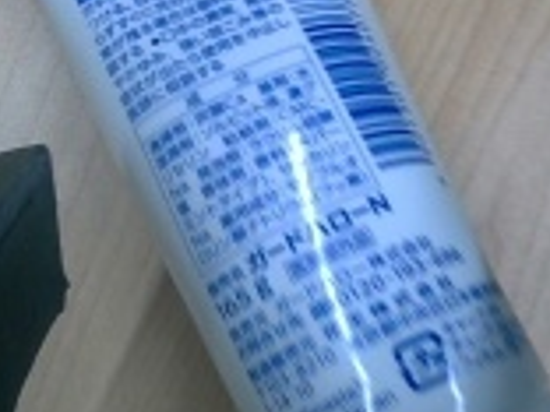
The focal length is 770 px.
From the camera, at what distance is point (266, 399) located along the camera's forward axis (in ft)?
0.325

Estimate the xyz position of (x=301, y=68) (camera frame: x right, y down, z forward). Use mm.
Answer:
(4, -19, 106)

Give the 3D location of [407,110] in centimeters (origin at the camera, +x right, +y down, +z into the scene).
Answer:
(1.9, -1.3, 10.9)

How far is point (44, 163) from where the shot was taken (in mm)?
97

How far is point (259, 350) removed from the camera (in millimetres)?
99

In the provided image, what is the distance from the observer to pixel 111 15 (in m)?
0.120

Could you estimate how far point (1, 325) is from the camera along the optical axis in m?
0.083

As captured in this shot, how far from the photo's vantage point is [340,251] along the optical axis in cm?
9.7

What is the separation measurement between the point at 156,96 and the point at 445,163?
0.054 m

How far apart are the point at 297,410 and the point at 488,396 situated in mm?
24

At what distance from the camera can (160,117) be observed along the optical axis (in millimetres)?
109

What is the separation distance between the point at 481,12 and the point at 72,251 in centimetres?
8.6

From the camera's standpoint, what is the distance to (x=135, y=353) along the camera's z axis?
0.125 metres

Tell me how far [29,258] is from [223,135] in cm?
3.0

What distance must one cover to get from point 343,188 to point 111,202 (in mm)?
48

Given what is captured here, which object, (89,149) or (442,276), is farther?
(89,149)

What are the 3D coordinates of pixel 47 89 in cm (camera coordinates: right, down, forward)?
(-4.0, -2.0, 13.3)

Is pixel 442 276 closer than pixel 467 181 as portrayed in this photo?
Yes

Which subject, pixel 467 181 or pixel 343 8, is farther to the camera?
pixel 467 181

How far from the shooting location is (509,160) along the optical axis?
13.6cm
